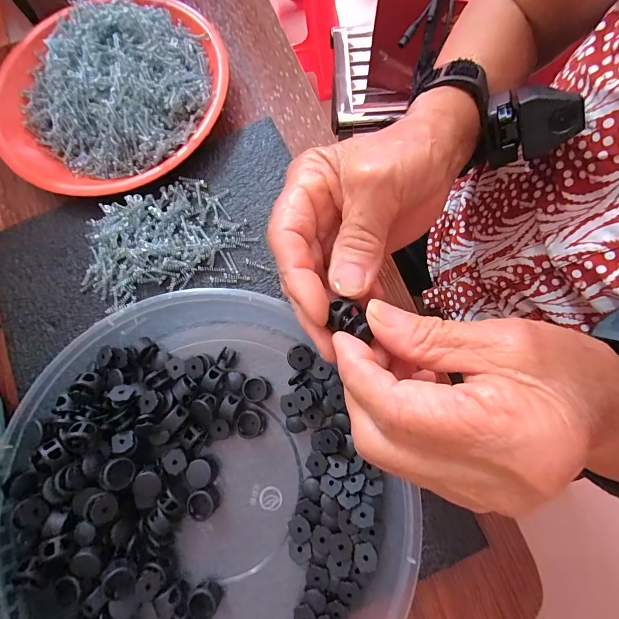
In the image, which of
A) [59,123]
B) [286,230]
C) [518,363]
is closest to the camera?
[518,363]

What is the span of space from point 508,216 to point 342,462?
8.74 inches

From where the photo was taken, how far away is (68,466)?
195 millimetres

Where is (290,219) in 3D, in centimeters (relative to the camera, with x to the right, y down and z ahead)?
(-0.9, -4.2, 15.8)

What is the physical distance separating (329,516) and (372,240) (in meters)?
0.162

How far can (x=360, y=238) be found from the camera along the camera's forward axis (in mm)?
160

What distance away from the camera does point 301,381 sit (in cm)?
21.7

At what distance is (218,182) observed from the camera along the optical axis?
0.880ft

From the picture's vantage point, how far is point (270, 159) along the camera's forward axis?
0.882ft

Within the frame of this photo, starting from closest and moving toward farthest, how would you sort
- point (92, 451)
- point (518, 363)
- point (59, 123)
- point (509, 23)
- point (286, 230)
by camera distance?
1. point (518, 363)
2. point (286, 230)
3. point (92, 451)
4. point (509, 23)
5. point (59, 123)

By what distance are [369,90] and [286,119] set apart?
1.148 ft

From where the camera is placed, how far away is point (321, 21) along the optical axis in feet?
2.367

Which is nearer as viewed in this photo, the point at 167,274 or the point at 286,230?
the point at 286,230

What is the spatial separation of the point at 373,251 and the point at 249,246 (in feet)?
0.398

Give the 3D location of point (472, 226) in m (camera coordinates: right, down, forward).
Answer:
(0.145, -0.074, 0.299)

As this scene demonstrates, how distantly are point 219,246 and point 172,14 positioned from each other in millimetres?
213

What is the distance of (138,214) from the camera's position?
0.252m

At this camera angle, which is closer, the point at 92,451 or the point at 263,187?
the point at 92,451

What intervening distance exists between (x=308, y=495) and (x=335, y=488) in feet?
0.055

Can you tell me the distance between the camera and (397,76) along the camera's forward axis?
0.541m

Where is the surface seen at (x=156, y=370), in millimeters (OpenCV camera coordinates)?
(-103, 41, 228)

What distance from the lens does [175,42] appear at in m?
0.271

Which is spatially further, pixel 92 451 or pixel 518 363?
pixel 92 451
